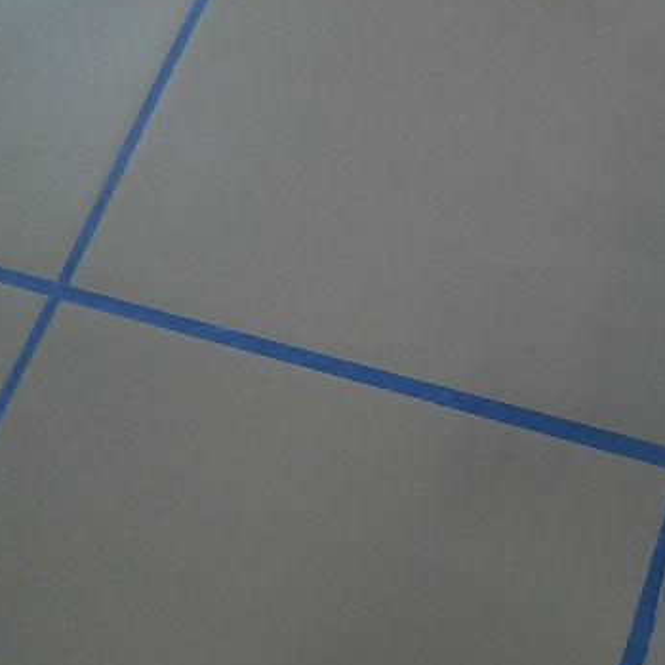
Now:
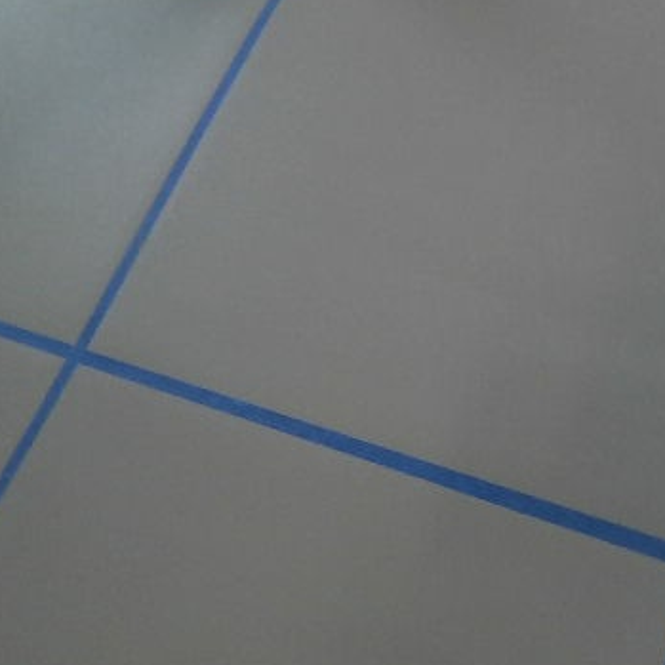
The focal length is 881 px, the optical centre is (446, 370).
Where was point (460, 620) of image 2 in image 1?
[448, 530]
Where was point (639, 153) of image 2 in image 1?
[617, 57]
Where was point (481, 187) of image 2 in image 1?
[457, 101]
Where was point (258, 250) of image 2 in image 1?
[235, 176]
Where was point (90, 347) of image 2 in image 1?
[72, 283]
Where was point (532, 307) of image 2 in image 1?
[512, 219]
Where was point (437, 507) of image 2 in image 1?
[422, 422]
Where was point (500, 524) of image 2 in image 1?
[485, 435]
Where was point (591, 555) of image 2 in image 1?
[576, 461]
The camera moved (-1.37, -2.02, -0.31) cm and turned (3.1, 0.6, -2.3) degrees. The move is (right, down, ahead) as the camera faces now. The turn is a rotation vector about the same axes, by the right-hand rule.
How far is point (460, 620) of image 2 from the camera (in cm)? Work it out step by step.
Match in image 1: (448, 530)
Lens distortion: small
Corrected for the turn = (448, 530) rotated by (-3.1, -0.6, 2.3) degrees = (431, 580)
Shift in y = 580 - 620 = -40 px
Pixels from centre = 580 - 370 = 210 px
Depth = (focal length × move down - pixels from centre × move ahead) / shift = (881 × (-2.02) - 210 × (-0.31)) / (-40) = (-1779.62 - (-65.1)) / (-40) = -1714.52 / (-40) = 42.9 cm
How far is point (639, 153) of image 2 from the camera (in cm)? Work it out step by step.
Match in image 1: (617, 57)
Lens distortion: small
Corrected for the turn = (617, 57) rotated by (-3.1, -0.6, 2.3) degrees = (616, 117)
Shift in y = 117 - 153 = -36 px
Pixels from centre = 117 - 370 = -253 px
Depth = (focal length × move down - pixels from centre × move ahead) / shift = (881 × (-2.02) - (-253) × (-0.31)) / (-36) = (-1779.62 - 78.43) / (-36) = -1858.05 / (-36) = 51.6 cm
